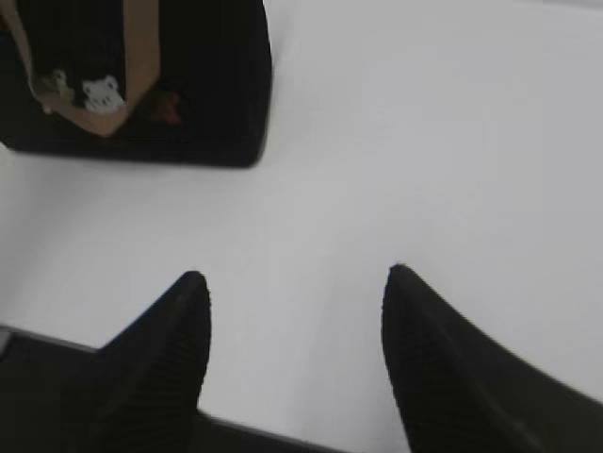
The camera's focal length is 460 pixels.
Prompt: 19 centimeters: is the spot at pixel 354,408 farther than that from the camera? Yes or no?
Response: Yes.

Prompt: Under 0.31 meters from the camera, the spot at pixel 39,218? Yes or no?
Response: No.

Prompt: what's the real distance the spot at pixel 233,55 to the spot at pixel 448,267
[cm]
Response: Roughly 23.1 centimeters.

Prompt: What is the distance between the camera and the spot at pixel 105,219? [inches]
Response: Roughly 15.6 inches.

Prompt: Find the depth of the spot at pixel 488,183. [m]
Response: Roughly 0.396 meters.

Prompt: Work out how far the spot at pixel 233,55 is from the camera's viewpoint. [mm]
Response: Roughly 352 millimeters.

